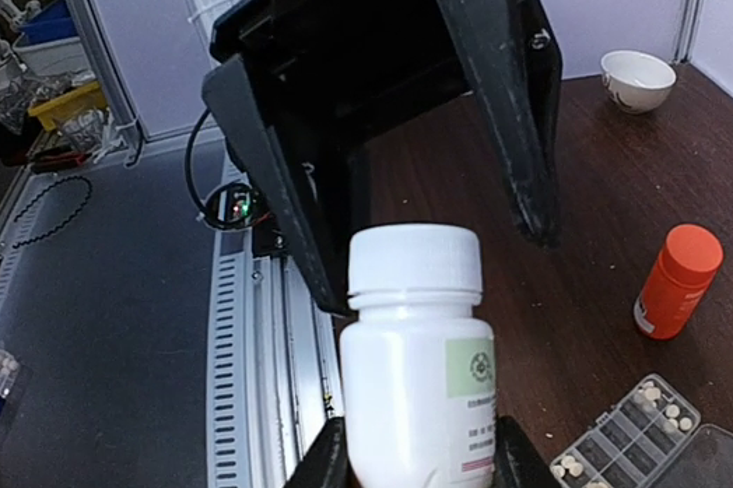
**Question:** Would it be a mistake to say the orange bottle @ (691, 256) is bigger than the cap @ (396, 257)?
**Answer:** no

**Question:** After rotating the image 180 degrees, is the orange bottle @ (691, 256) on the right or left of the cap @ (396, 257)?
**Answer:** left

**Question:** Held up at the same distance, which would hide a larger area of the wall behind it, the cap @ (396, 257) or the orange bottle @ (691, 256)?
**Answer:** the orange bottle

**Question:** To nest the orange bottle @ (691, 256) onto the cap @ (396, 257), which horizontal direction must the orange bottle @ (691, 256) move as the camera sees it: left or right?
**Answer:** left

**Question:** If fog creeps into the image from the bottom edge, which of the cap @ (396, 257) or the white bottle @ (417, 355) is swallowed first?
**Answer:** the white bottle

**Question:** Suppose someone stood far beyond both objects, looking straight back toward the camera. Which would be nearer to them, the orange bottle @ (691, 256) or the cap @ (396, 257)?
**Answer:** the orange bottle

